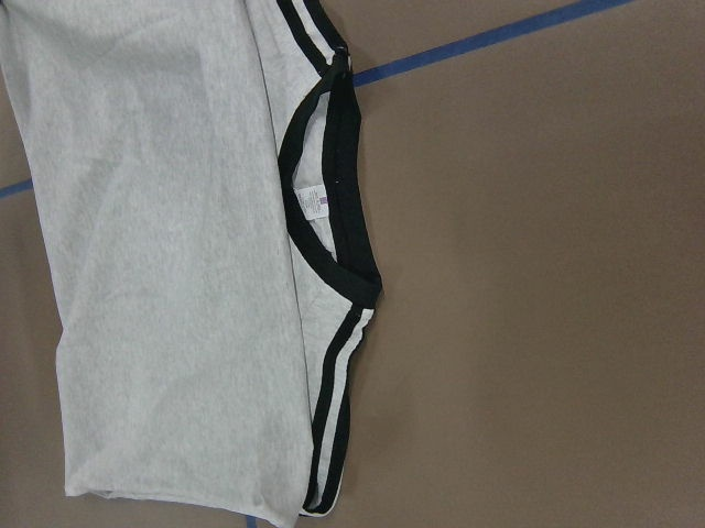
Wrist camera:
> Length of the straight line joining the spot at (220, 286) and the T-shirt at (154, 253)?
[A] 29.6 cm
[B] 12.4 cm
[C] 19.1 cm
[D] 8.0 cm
D
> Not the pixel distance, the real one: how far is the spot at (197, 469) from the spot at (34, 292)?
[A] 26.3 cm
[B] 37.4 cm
A
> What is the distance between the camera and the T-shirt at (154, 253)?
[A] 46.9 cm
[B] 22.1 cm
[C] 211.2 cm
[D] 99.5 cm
A
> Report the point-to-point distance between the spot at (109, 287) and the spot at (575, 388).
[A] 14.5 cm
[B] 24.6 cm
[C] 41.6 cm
C
